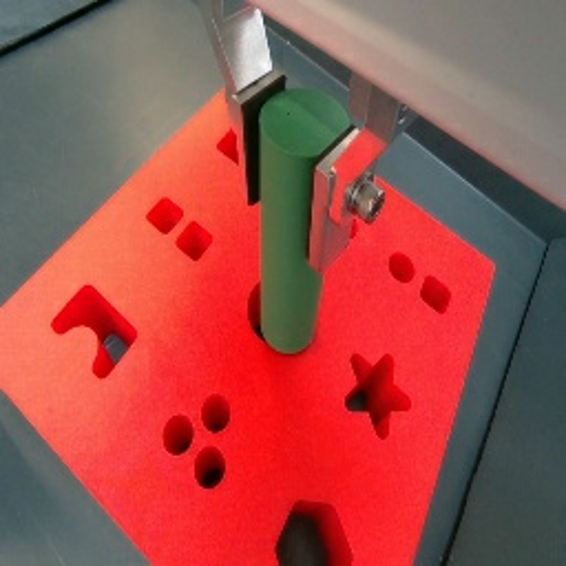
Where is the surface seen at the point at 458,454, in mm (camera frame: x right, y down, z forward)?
(124, 87, 232)

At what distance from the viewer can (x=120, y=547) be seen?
19.1 centimetres

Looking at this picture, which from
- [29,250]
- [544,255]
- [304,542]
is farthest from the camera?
[544,255]

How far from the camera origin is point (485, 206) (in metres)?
0.331

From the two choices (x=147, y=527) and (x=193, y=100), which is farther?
(x=193, y=100)

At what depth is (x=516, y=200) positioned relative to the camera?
32.1cm

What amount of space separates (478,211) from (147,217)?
0.297 meters

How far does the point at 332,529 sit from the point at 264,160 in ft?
0.455

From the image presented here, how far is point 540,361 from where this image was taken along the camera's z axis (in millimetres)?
246

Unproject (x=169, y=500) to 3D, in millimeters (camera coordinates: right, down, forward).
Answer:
(-50, 76, 159)

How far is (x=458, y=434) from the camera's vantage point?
9.36 inches

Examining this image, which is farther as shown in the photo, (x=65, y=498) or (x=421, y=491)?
(x=65, y=498)

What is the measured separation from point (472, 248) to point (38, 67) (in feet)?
1.340

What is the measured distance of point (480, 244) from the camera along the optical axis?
0.312 metres

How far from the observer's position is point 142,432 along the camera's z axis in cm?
16.9

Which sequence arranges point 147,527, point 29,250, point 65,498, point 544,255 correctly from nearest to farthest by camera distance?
1. point 147,527
2. point 65,498
3. point 29,250
4. point 544,255

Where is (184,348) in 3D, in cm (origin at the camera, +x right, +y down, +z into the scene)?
(-5.0, 2.7, 18.9)

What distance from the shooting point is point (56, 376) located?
0.574 ft

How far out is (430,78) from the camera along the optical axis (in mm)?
65

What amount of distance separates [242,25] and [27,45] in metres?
0.349

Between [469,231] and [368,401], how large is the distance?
175 mm

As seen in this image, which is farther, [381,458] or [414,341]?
[414,341]

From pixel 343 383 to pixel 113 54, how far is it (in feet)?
1.129
